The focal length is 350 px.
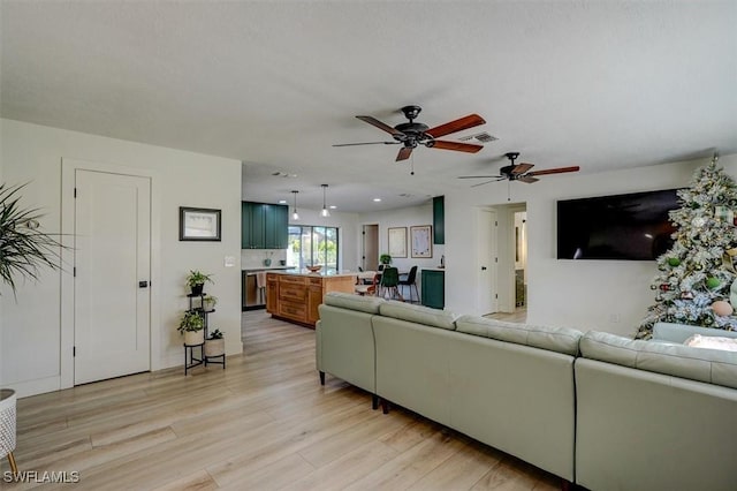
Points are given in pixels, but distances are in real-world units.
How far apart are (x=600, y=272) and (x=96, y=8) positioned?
5934 millimetres

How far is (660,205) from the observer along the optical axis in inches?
177

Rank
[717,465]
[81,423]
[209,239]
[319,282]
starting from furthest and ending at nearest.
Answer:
[319,282] → [209,239] → [81,423] → [717,465]

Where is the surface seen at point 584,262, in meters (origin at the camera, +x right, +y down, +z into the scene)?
(3.19, 0.25, 5.21)

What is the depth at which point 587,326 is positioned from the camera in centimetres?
518

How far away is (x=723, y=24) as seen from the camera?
5.80ft

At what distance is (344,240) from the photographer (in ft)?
34.1

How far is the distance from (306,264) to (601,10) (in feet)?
28.2

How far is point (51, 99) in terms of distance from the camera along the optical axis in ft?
8.59

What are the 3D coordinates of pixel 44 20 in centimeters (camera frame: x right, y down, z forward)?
(-158, -110, 172)

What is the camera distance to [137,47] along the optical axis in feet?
6.39

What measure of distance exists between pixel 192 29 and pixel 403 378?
2494 millimetres

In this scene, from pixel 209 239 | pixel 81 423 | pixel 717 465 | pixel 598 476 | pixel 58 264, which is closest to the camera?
pixel 717 465

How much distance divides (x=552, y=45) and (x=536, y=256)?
4.31 meters

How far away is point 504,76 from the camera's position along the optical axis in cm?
229

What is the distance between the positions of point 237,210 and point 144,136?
1.28m

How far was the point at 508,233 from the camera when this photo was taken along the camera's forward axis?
23.4 ft

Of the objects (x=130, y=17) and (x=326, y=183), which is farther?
(x=326, y=183)

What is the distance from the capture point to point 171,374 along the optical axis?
3.69 m

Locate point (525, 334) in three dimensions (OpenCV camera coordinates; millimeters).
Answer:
(897, 509, 2016)

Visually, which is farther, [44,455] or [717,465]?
[44,455]

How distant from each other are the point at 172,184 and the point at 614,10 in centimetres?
404
